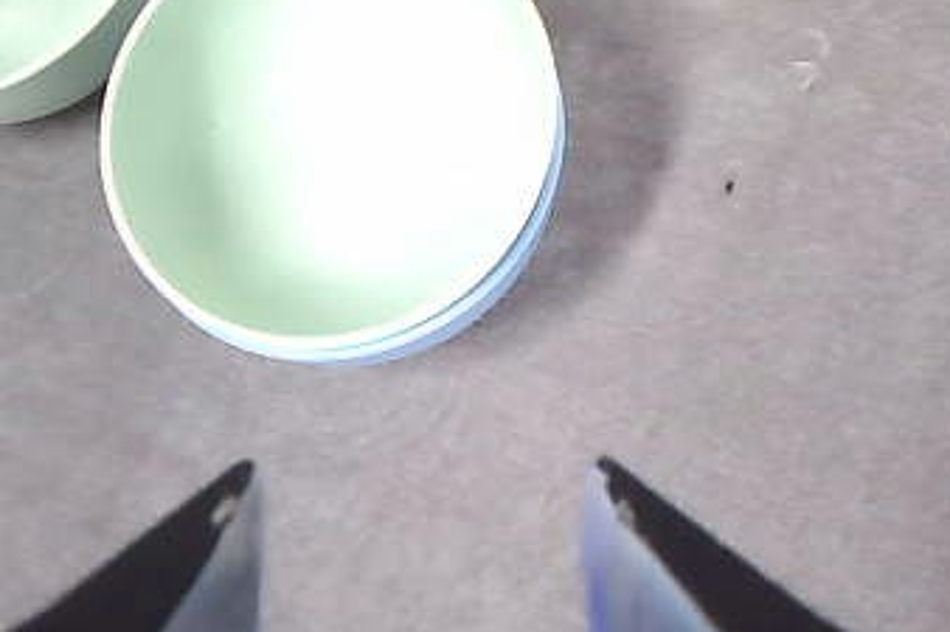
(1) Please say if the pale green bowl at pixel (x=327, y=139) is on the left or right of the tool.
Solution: left
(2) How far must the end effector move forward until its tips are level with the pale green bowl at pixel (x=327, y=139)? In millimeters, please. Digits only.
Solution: 300
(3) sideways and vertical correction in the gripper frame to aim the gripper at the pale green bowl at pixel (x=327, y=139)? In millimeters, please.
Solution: left: 33, then down: 49
